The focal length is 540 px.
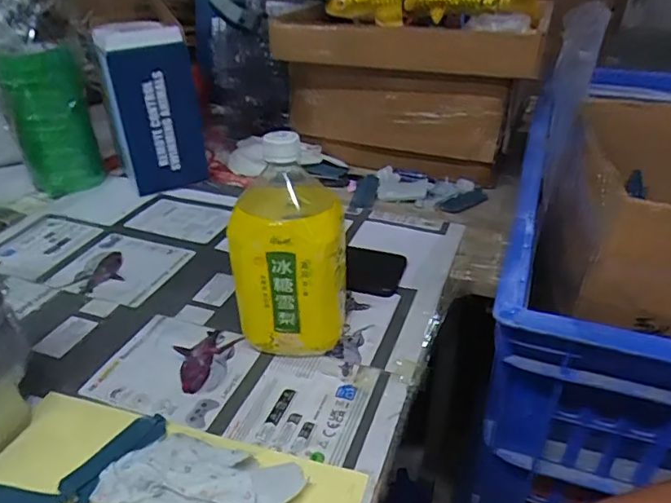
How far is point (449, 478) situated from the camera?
117.0cm

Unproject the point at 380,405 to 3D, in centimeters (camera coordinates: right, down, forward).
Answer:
(3.8, 13.1, 45.6)

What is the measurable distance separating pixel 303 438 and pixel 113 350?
218mm

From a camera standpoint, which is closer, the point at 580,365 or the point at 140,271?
the point at 580,365

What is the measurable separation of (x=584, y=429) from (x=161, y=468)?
0.350 metres

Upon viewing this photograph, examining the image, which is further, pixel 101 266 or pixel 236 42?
pixel 236 42

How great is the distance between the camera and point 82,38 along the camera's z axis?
0.815m

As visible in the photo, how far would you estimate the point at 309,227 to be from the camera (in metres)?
0.433

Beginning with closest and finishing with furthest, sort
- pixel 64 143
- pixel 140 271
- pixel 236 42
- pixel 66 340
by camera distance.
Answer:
pixel 66 340 → pixel 140 271 → pixel 64 143 → pixel 236 42

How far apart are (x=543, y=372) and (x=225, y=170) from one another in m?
0.611

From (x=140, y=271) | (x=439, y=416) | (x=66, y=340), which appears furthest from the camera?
(x=439, y=416)

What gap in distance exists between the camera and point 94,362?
50.4 centimetres

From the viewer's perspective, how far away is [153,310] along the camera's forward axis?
570 millimetres

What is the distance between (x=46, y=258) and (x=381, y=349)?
425 mm

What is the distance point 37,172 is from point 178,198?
21.3cm

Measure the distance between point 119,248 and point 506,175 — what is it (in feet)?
1.877

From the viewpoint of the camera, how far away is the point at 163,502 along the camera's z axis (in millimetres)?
369

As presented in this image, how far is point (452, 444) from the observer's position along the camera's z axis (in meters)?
1.220

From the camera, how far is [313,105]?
2.825ft

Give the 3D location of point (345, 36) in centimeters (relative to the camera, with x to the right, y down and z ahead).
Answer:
(1.3, -27.9, 70.5)

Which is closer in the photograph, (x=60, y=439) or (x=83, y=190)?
(x=60, y=439)

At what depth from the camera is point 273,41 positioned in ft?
2.610

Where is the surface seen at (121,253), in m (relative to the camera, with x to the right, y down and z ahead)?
(-0.264, 0.003, 0.663)
